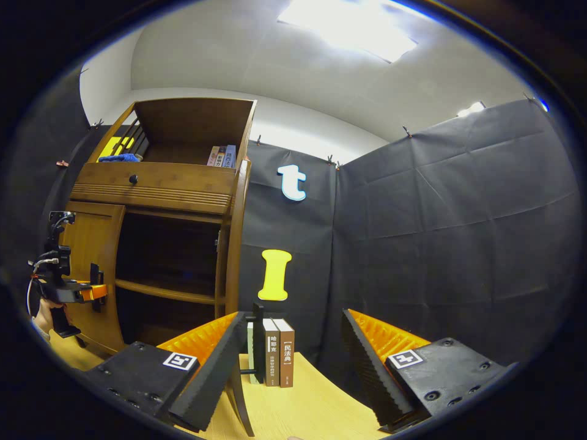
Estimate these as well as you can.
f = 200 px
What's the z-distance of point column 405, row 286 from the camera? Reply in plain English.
From the viewpoint of this photo, point column 405, row 286 is 736 millimetres away.
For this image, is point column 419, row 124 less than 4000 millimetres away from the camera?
yes
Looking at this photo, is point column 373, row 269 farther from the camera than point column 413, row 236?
yes
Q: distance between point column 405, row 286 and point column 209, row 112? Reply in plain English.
The vector from point column 405, row 286 to point column 209, row 112 has a length of 1241 millimetres.
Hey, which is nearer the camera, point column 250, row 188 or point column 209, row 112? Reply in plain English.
Comparing how far point column 250, row 188 and point column 209, row 112 are from the camera, the nearer is point column 209, row 112.
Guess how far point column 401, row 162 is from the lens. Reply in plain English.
The estimated depth of point column 401, row 162 from the camera is 958 millimetres.
